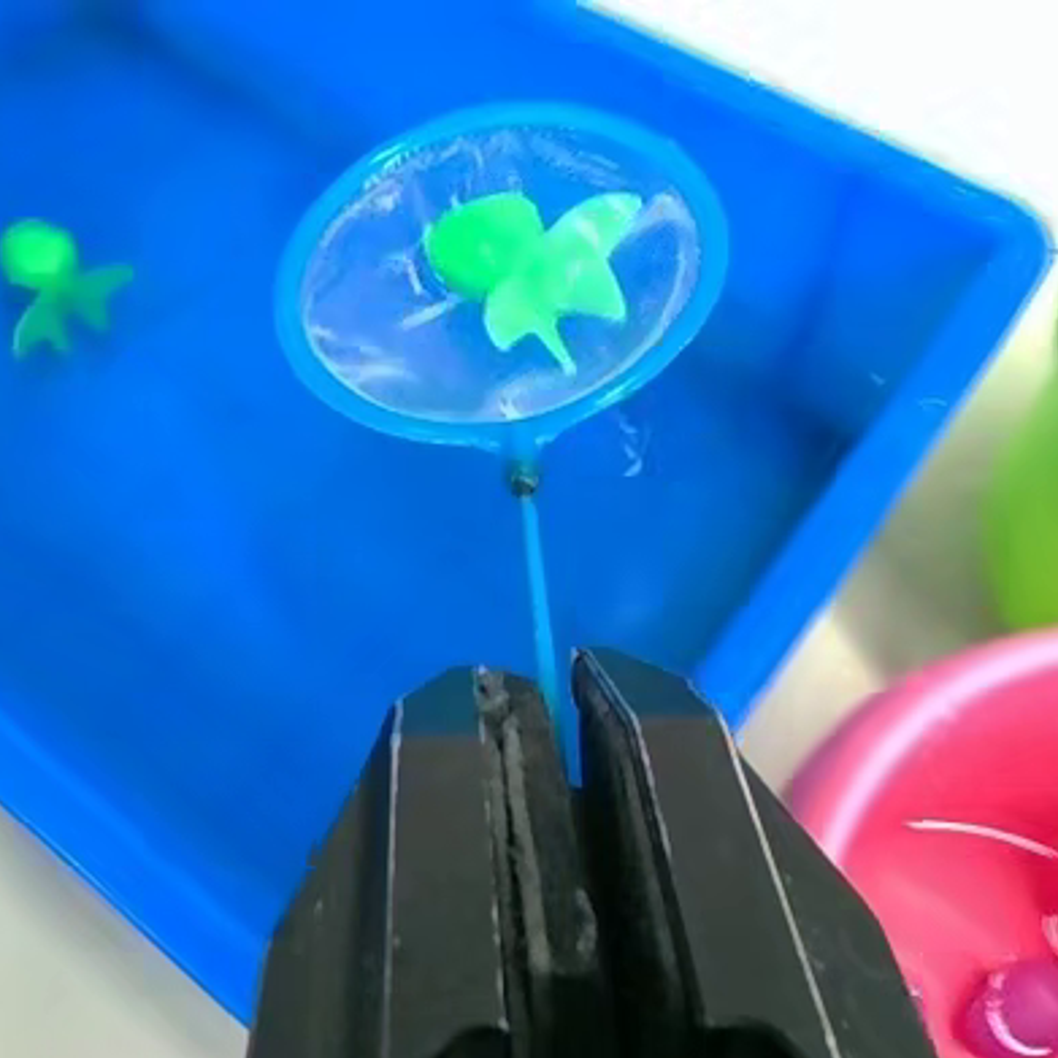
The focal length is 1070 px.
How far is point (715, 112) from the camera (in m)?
0.209
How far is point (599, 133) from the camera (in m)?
0.180
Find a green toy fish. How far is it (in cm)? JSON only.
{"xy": [493, 250], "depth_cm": 18.0}
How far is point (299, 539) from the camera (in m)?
0.240
